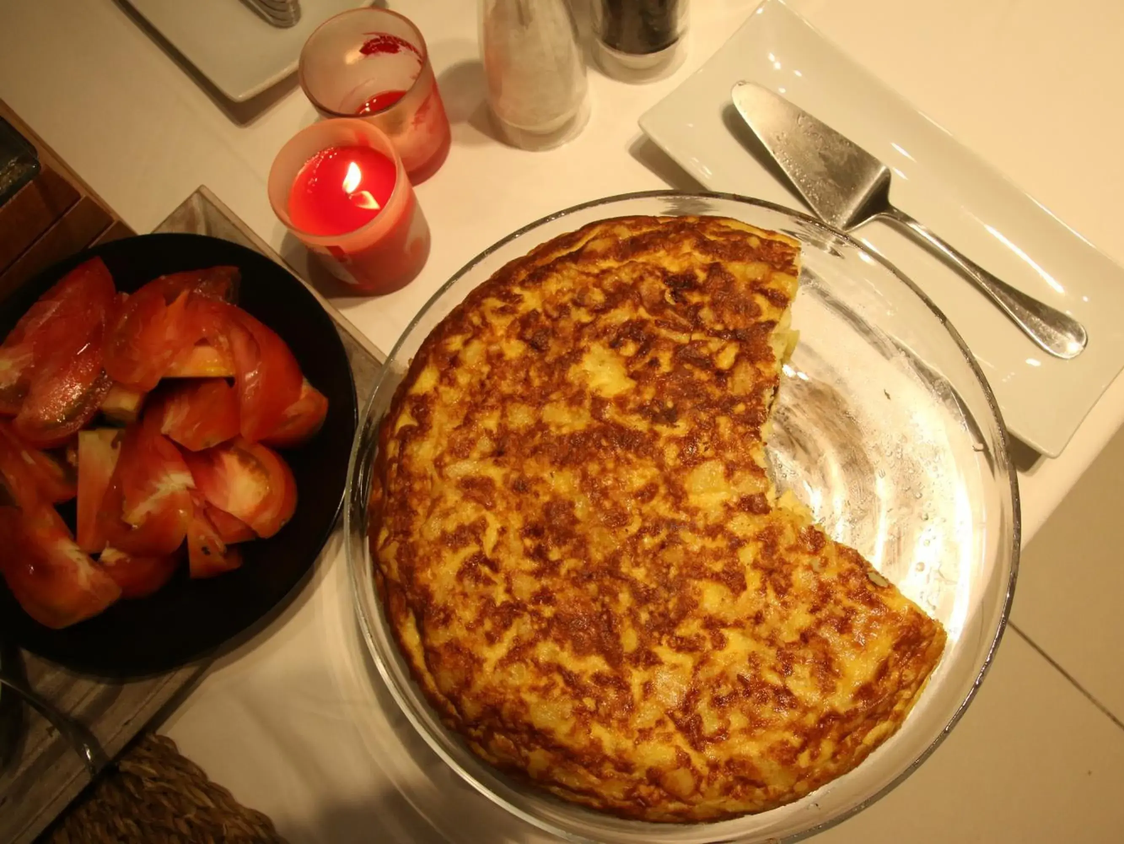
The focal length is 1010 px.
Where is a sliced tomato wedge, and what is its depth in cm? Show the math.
Location: (254, 366)
Opposite edges: (221, 303), (281, 421)
Span in the image = sqrt((281 - 221)^2 + (421 - 303)^2) = 132 px
Real span: about 5.9 cm
Depth = focal length * real span / span in the image = 1010 * 5.9 / 132 = 45.1 cm
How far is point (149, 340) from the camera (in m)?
0.44
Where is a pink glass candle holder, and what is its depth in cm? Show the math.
Location: (352, 204)
Opposite edges: (299, 133), (407, 282)
Span in the image = sqrt((407 - 299)^2 + (282 - 133)^2) = 184 px
Real span: about 9.0 cm
Depth = focal length * real span / span in the image = 1010 * 9.0 / 184 = 49.4 cm
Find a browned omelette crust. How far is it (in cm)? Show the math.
Location: (633, 535)
Opposite edges: (521, 262), (744, 809)
Span in the image = sqrt((744 - 521)^2 + (809 - 262)^2) = 591 px
Real span: about 24.5 cm
Depth = focal length * real span / span in the image = 1010 * 24.5 / 591 = 41.9 cm
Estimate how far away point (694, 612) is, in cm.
40.9
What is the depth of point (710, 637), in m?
0.41
